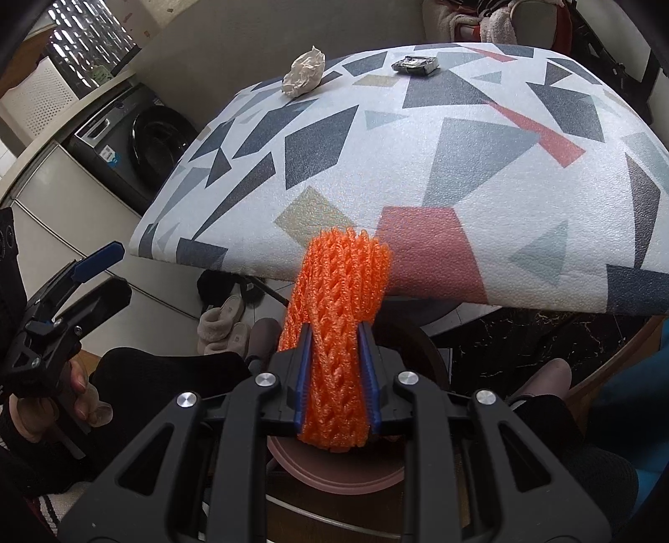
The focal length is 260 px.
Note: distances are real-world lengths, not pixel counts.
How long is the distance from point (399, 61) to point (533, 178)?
0.321m

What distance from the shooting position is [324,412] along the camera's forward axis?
94 mm

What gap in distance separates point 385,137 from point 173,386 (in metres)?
0.490

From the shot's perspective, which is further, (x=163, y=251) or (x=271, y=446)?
(x=163, y=251)

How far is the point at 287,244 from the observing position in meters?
0.221

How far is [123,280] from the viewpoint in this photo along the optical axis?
0.339 feet

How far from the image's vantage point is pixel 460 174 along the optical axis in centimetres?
18.4

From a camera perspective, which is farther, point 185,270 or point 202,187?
point 185,270

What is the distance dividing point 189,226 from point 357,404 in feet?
1.082

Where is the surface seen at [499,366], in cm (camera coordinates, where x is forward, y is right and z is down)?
(49.3, 39.6, 23.7)

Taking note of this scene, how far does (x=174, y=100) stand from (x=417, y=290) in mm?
1418

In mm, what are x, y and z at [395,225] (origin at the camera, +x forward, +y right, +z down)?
(186, 45, -32)

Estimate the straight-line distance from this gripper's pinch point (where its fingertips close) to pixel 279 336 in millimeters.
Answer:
664

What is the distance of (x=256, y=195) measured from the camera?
0.278 m

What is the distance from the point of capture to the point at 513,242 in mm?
142

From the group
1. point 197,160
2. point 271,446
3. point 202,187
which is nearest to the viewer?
point 271,446

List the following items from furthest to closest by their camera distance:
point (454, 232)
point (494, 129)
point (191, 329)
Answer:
point (191, 329) → point (494, 129) → point (454, 232)

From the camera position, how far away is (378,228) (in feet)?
0.626

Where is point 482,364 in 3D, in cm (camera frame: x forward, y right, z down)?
(51.6, 35.7, 23.4)

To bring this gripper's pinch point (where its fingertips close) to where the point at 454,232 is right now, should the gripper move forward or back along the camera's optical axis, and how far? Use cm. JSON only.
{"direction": "forward", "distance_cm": 3.5}

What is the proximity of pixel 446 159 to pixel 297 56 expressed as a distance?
3.876 feet

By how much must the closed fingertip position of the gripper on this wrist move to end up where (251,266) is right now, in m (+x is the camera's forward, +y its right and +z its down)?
(0.107, -0.080, -0.038)

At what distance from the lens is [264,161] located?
0.315 meters

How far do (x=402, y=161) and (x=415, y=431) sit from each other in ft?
0.714

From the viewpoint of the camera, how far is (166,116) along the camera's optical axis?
0.839 metres

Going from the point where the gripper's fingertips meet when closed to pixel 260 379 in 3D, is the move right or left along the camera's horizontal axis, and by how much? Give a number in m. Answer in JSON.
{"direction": "left", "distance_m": 0.026}

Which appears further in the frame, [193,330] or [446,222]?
[193,330]
